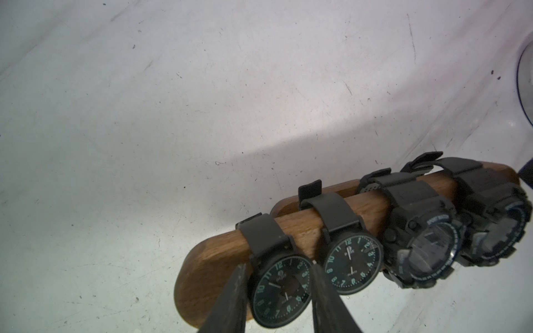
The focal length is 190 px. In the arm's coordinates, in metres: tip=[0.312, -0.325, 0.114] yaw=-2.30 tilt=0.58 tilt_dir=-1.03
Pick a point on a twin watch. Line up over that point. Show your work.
Twin watch: pixel (352, 265)
Going straight down, the gripper lands at: (273, 272)
Offset right in the image ~ 0.043 m
Offset up in the image ~ 0.000 m
Image right, in the arm's axes = (cos(yaw), sin(yaw)) = (cos(-2.30), sin(-2.30)) = (-0.666, -0.746)
Image up, in the arm's axes = (-sin(yaw), cos(yaw)) = (0.746, -0.666)
Move = offset right * image right + offset up * image up = 0.043 * (-0.666, -0.746) + 0.000 * (0.746, -0.666) = (-0.029, -0.032) m
Goal = tip + move = (0.312, -0.325) + (-0.029, -0.032) = (0.283, -0.357) m
Length of the move = sqrt((-0.029)**2 + (-0.032)**2) = 0.043 m
Lined up before the move (within 0.02 m)? 0.043 >= 0.02, so no
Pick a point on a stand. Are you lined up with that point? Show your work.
Stand: pixel (219, 253)
Going straight down, the gripper lands at: (273, 272)
Offset right in the image ~ -0.028 m
Offset up in the image ~ 0.009 m
Image right, in the arm's axes = (cos(yaw), sin(yaw)) = (cos(-2.30), sin(-2.30)) = (-0.666, -0.746)
Image up, in the arm's axes = (-sin(yaw), cos(yaw)) = (0.746, -0.666)
Move = offset right * image right + offset up * image up = -0.028 * (-0.666, -0.746) + 0.009 * (0.746, -0.666) = (0.025, 0.015) m
Goal = tip + move = (0.312, -0.325) + (0.025, 0.015) = (0.337, -0.310) m
Length of the move = sqrt(0.025**2 + 0.015**2) = 0.029 m
Lined up (within 0.02 m)? 0.029 >= 0.02, so no
